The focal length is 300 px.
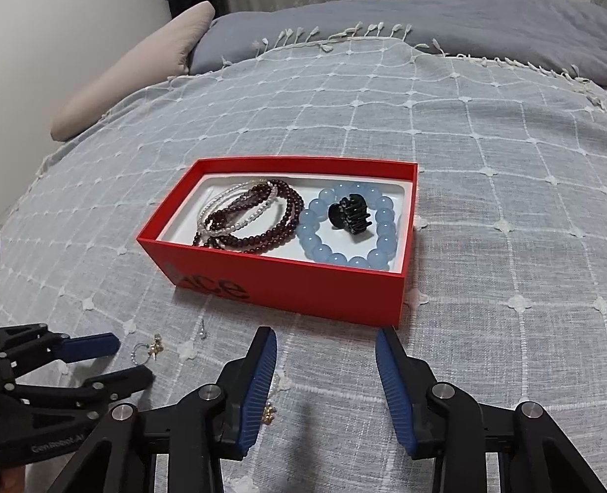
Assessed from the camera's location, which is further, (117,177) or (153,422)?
(117,177)

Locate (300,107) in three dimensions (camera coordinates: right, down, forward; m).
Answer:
(-0.007, -0.195, 0.398)

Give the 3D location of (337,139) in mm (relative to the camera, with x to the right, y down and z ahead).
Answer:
(36, -117, 318)

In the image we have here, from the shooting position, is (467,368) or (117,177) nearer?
(467,368)

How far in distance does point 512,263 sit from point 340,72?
1.481ft

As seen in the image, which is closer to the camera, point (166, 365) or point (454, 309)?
point (454, 309)

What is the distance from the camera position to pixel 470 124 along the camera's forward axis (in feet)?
0.97

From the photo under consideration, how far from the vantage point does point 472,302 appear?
16.8cm

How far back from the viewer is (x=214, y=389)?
0.08 m

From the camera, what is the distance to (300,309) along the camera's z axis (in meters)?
0.19

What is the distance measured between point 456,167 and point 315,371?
0.717ft

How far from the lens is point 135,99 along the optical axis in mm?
678

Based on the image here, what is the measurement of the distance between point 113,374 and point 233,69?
670 mm

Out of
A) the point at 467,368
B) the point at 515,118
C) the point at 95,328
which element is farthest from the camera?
the point at 515,118

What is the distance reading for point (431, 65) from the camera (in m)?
0.42

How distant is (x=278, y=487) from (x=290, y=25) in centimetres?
82.9

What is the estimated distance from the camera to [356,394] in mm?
150

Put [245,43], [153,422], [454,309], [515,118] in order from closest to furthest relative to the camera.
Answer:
1. [153,422]
2. [454,309]
3. [515,118]
4. [245,43]

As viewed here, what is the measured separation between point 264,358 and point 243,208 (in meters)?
0.14

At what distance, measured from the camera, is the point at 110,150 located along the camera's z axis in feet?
1.68

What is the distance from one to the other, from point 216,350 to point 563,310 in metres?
0.23

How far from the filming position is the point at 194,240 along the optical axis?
0.675 feet

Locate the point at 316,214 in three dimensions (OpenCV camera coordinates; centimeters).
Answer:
(0.8, -2.0, 19.3)
